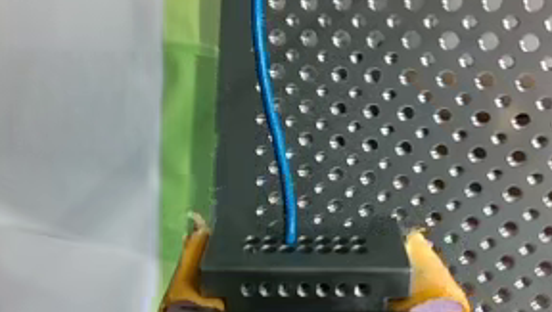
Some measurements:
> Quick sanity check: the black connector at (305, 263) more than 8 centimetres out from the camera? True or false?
True
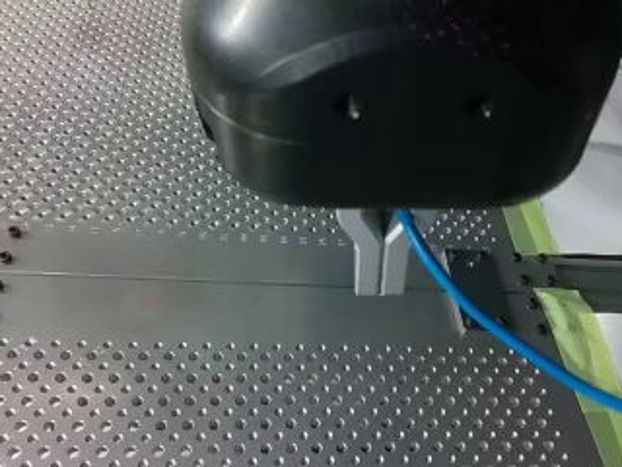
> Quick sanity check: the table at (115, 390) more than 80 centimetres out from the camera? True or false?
False
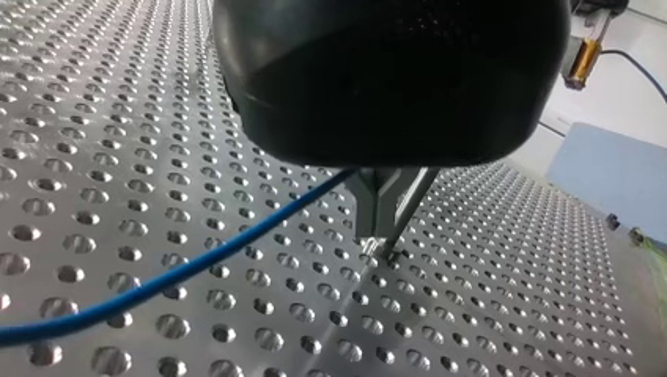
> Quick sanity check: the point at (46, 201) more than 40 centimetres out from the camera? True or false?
False
